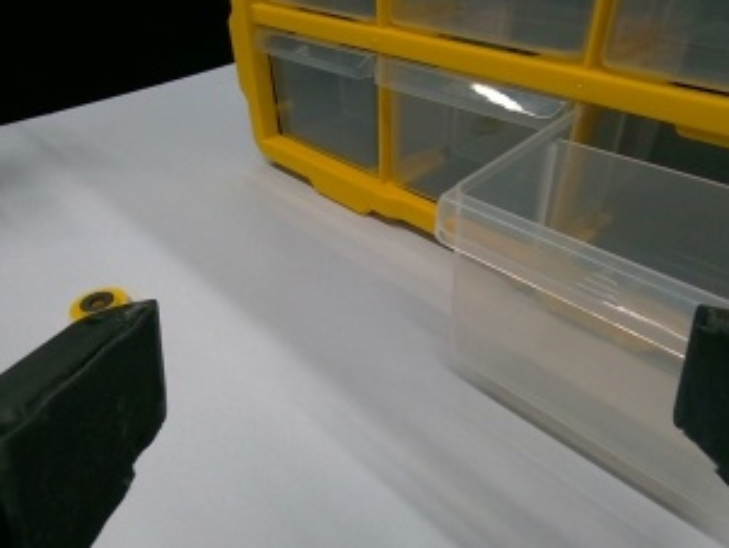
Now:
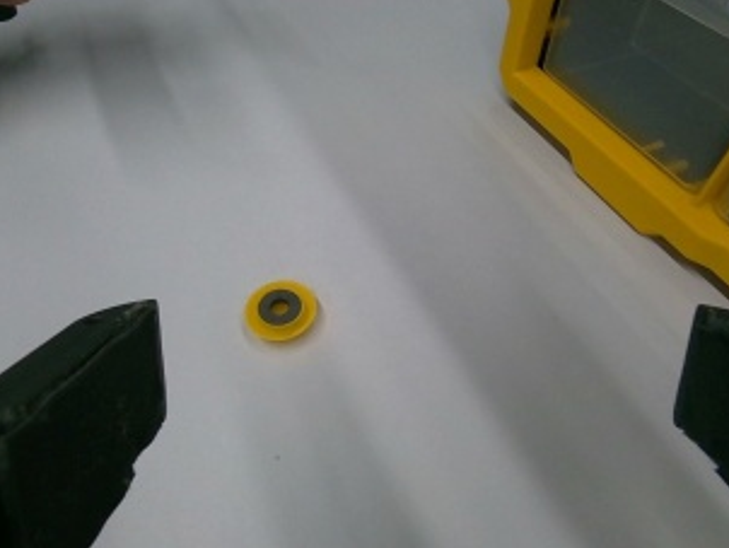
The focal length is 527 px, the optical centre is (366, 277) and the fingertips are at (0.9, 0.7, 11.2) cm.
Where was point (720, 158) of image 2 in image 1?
[377, 151]
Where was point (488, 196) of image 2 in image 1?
[257, 216]
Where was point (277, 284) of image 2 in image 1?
[95, 290]
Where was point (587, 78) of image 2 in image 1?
[315, 135]
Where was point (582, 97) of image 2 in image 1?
[310, 145]
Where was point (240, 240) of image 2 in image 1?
[63, 276]
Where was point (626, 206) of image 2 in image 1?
[349, 200]
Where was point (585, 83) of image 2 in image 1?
[314, 138]
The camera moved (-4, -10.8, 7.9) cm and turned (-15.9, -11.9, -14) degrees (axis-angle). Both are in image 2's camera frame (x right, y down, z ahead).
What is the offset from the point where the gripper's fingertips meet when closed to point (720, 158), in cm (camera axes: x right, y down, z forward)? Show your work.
Same point in image 1: (377, 151)
Lens distortion: small
With the camera's turn undone = (377, 151) rotated by (15.9, 11.9, 14) degrees = (551, -4)
Shift in x = 551 - 720 = -169 px
Pixels from centre = 551 - 366 = 185 px
Depth = (focal length * move right - pixels from centre * move ahead) / shift = (527 * (-4) - 185 * 7.9) / (-169) = (-2108 - 1461.5) / (-169) = -3569.5 / (-169) = 21.1 cm
Right of the camera: about 14.4 cm
Down from the camera: about -4.8 cm
From the fingertips = (right, down, depth) - fingertips = (14.4, -4.8, 21.1) - (0.9, 0.7, 11.2) = (13.5, -5.5, 9.9) cm
Is that point where the fingertips would close? no
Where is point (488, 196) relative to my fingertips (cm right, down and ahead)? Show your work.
Same point in image 1: (257, 216)
Lens distortion: small
With the camera's turn undone = (257, 216) rotated by (15.9, 11.9, 14) degrees = (401, 49)
Shift in y = 49 - 196 = -147 px
Pixels from centre = 49 - 277 = -228 px
Depth = (focal length * move down - pixels from centre * move ahead) / shift = (527 * (-10.8) - (-228) * 7.9) / (-147) = (-5691.6 - (-1801.2)) / (-147) = -3890.4 / (-147) = 26.5 cm
Right of the camera = (x - centre x) * depth / focal length = (488 - 366) * 26.5 / 527 = 6.1 cm
Down from the camera = (y - centre y) * depth / focal length = (196 - 277) * 26.5 / 527 = -4.1 cm
From the fingertips = (right, down, depth) - fingertips = (6.1, -4.1, 26.5) - (0.9, 0.7, 11.2) = (5.2, -4.8, 15.3) cm
Is that point where the fingertips would close? no
